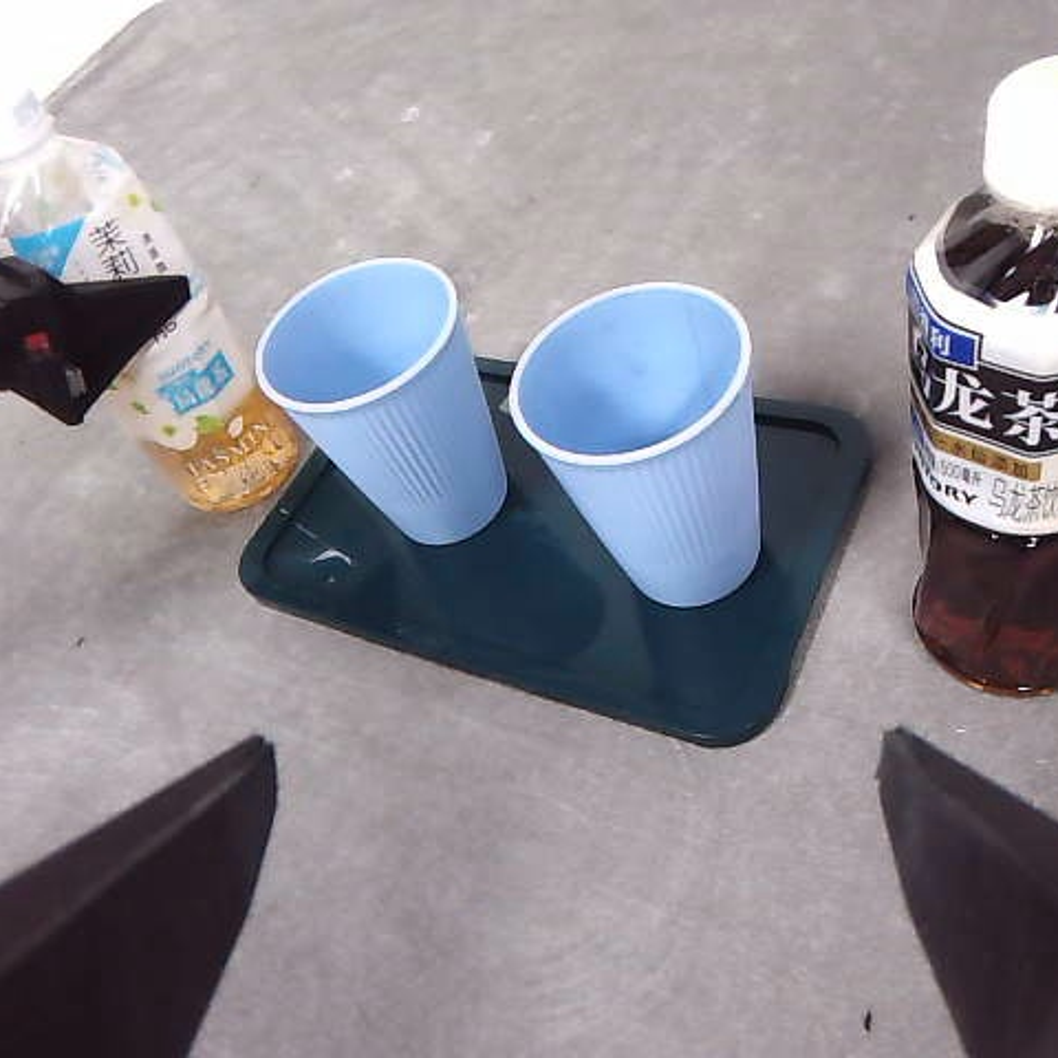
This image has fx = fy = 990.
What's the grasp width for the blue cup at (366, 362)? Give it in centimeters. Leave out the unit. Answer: 7.1
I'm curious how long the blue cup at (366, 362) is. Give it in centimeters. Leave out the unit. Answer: 11.8
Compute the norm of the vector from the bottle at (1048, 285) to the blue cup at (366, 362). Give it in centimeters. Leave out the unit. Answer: 28.5
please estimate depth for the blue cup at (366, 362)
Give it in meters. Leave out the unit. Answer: 0.424
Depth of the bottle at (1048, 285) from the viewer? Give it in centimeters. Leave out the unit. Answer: 21.3
